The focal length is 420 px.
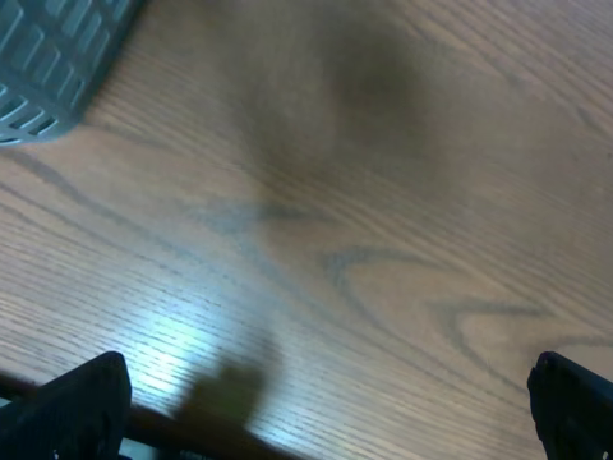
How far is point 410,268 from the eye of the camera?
0.350 metres

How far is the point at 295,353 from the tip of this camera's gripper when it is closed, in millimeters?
249

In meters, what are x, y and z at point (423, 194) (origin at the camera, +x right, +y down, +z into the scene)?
(0.101, -0.030, 0.354)

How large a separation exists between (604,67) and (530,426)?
345 mm

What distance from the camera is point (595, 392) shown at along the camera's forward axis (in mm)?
71

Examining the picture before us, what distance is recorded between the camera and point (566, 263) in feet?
1.210

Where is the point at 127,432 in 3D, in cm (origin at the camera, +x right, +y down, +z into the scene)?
(-13.5, 15.3, 31.6)

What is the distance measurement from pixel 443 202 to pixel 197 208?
20.7cm

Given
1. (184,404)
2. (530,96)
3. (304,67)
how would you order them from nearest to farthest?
(184,404), (304,67), (530,96)

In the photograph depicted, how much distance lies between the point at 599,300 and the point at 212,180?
14.38 inches

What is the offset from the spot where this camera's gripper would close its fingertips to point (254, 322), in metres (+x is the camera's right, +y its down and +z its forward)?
(-0.044, 0.040, 0.237)

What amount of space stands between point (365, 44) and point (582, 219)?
0.256 m

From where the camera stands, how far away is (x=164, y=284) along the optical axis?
0.325 metres

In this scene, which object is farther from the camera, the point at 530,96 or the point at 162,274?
the point at 530,96

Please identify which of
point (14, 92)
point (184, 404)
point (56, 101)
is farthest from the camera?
point (184, 404)

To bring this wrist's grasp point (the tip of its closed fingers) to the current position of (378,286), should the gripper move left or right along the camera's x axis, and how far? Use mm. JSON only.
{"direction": "right", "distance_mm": 57}

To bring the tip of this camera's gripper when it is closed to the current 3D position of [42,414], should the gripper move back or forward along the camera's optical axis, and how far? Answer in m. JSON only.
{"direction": "back", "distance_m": 0.025}

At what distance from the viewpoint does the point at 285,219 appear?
0.339 m

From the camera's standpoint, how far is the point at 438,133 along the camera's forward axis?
35.9cm

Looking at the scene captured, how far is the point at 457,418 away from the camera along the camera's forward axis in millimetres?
350

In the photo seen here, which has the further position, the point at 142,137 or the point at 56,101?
the point at 142,137

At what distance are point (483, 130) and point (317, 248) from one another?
0.184m

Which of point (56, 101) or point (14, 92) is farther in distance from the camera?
point (56, 101)

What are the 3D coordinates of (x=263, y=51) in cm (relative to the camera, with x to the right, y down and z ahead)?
(-3.5, -14.7, 34.3)

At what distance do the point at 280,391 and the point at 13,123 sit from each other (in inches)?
10.11

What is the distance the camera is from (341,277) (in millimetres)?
343

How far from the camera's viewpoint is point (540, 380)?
0.089 metres
